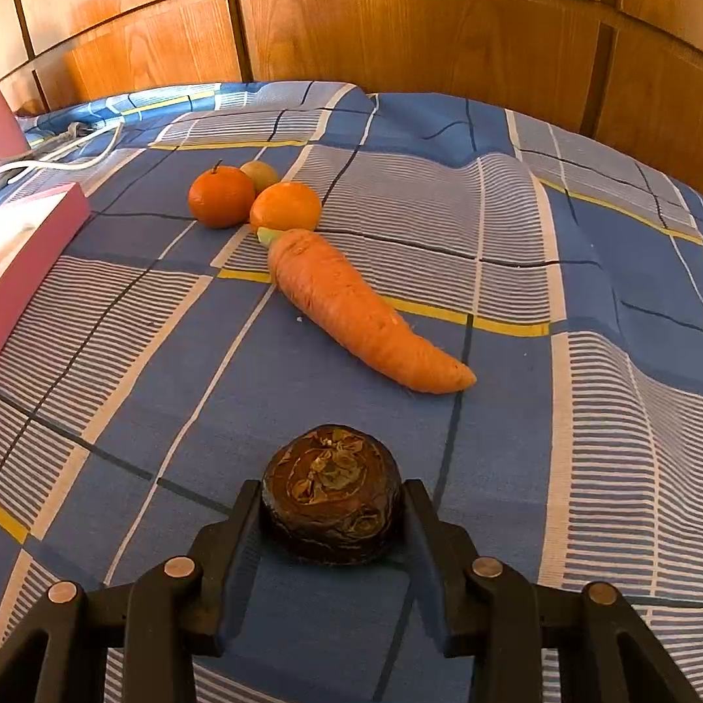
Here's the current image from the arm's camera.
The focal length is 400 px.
Input: If the camera fired its flash, would the greenish fruit @ (260, 173) catch more of that light than the carrot?
Output: No
Input: If a fog effect that thickens with distance were added to this image, which of the carrot or the greenish fruit @ (260, 173) would look more washed out?
Output: The greenish fruit
Input: Counting pixel rows from the top of the image, which of the greenish fruit @ (260, 173) or the carrot has the higher row index?
Output: The carrot
